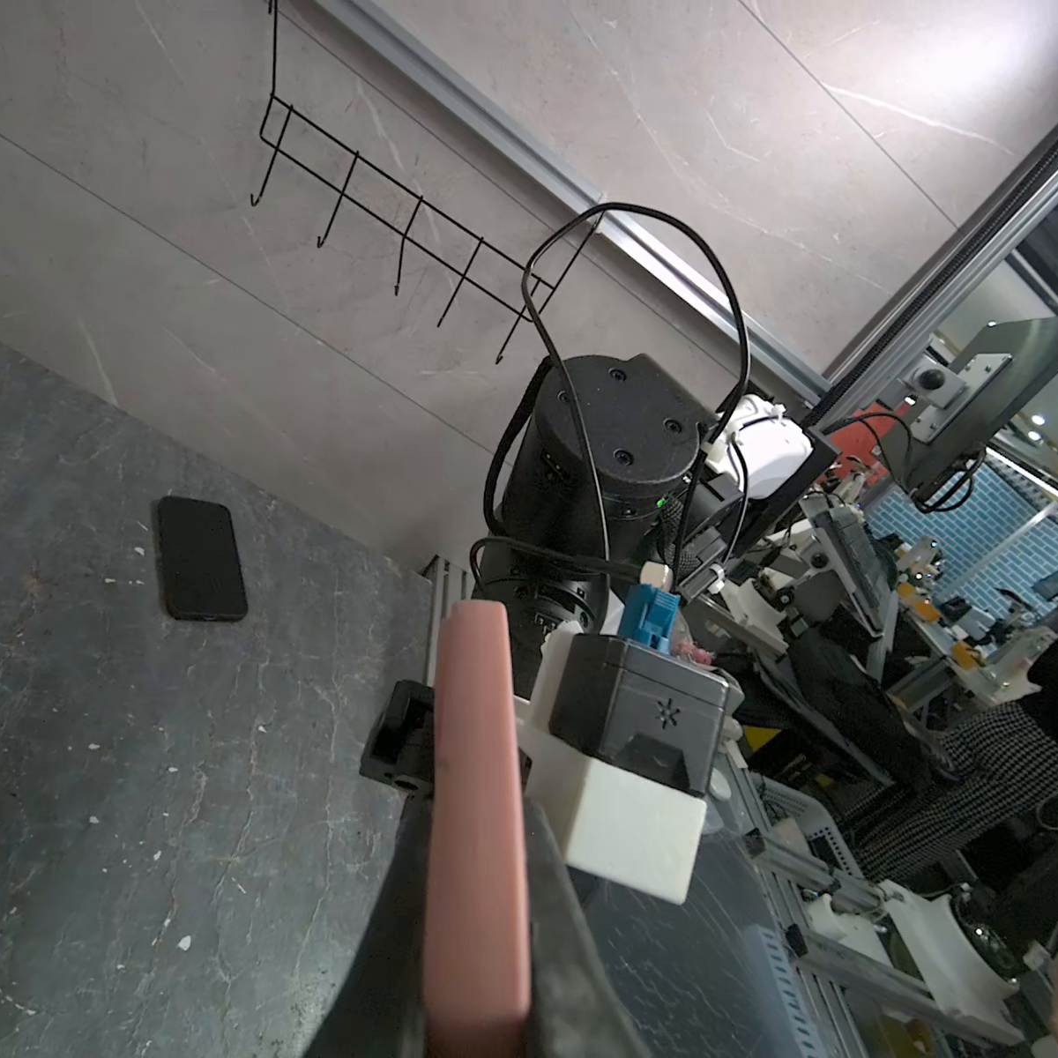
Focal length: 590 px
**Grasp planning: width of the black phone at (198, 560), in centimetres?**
7.7 centimetres

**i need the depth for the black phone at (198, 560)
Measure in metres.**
0.600 metres

